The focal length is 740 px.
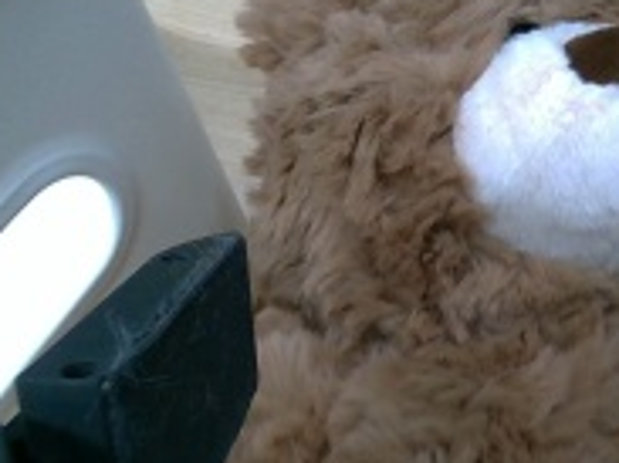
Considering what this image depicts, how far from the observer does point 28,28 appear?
4.97 inches

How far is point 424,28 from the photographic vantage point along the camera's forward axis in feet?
0.517

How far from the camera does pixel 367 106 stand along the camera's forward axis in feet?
0.496

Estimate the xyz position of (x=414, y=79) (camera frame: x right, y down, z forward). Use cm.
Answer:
(2.1, -3.1, 14.7)

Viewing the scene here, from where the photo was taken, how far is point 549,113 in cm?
12.7

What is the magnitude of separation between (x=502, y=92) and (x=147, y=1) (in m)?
0.249

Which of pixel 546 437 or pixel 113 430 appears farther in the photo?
pixel 546 437

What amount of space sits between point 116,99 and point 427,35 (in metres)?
0.063

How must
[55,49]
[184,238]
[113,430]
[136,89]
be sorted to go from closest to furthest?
[113,430]
[55,49]
[136,89]
[184,238]

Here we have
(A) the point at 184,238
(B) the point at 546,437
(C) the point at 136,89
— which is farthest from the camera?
(A) the point at 184,238

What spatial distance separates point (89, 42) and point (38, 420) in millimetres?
84

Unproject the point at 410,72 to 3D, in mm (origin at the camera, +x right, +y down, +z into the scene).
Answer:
(21, -32, 149)

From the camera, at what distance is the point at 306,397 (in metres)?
0.135

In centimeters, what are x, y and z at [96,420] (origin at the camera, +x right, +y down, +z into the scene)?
(-1.8, 1.7, 7.0)

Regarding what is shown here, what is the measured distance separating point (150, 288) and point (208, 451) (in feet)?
0.063

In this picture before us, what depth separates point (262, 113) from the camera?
0.177 meters

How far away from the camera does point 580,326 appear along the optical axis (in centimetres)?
12.4

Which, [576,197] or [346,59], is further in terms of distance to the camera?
[346,59]

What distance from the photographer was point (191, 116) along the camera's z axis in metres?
0.181

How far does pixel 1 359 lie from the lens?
15.2 cm

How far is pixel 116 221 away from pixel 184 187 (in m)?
0.022

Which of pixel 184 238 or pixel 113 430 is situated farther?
pixel 184 238

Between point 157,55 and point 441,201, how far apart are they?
0.069 meters
